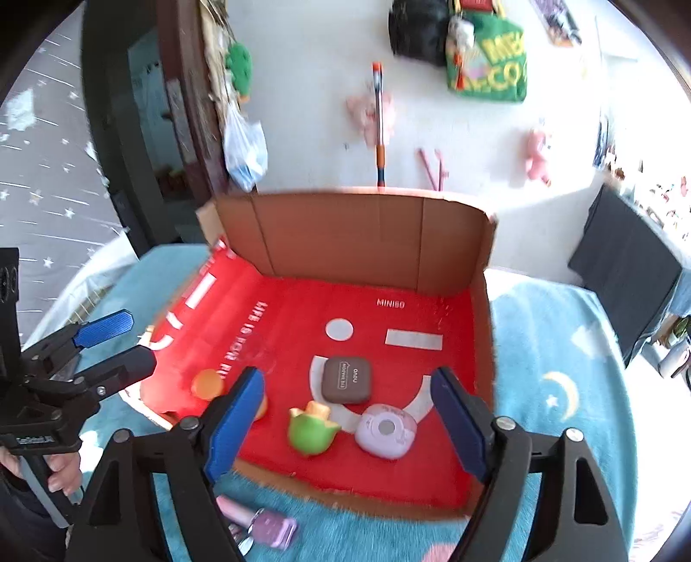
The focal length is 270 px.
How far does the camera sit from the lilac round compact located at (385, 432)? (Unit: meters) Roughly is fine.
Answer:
0.20 m
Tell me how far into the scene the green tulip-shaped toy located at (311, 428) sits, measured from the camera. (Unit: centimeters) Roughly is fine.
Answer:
20 cm
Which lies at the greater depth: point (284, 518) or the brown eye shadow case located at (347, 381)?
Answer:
the brown eye shadow case located at (347, 381)
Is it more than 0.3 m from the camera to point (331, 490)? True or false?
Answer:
false
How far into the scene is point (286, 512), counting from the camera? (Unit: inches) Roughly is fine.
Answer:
7 in
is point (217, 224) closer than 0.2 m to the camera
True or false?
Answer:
false
